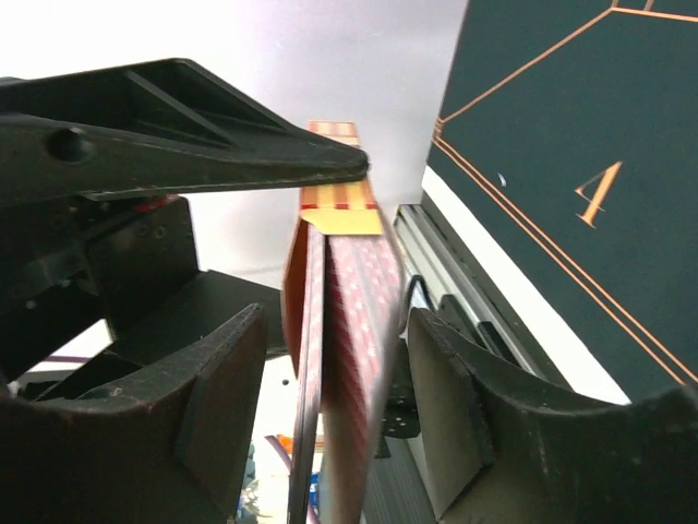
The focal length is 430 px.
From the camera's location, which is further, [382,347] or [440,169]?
[440,169]

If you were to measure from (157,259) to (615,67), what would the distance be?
29.0 cm

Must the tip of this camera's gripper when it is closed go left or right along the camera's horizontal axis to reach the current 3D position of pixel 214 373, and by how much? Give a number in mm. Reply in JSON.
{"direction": "left", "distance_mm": 24}

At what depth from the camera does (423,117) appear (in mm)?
561

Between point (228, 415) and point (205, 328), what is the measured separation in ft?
0.254

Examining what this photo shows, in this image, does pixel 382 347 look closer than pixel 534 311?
Yes

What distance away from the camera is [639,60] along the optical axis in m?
0.251

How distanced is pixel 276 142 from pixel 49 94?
6.2 cm

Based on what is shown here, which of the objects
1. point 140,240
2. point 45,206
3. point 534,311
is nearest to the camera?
point 45,206

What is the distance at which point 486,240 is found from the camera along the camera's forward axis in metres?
0.409

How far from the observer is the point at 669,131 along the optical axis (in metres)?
0.232

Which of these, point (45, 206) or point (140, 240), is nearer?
point (45, 206)

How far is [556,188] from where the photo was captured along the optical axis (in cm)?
31.7

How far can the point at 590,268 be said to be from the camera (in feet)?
0.935

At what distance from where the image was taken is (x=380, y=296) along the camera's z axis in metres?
0.089

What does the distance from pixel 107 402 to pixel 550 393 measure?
0.238 ft

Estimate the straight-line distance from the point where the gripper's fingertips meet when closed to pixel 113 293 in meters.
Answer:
0.085

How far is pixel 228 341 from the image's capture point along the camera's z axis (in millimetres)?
105

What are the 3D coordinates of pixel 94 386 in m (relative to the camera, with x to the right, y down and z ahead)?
(-0.086, 0.043, 0.145)

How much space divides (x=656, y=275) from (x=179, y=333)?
9.87 inches

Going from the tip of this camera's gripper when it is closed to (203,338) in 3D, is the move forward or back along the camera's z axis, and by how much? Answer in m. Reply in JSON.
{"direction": "back", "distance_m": 0.042}

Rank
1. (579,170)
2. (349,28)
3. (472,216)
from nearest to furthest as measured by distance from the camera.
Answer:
(579,170) → (472,216) → (349,28)

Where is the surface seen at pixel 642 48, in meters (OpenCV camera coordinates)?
(0.174, -0.124, 0.249)

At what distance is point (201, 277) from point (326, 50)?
396mm

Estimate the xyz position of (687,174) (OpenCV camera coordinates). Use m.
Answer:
(0.179, -0.045, 0.222)

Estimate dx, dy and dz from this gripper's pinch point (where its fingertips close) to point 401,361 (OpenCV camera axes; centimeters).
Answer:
(4.9, 6.6, 20.9)

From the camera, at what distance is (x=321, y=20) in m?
0.480
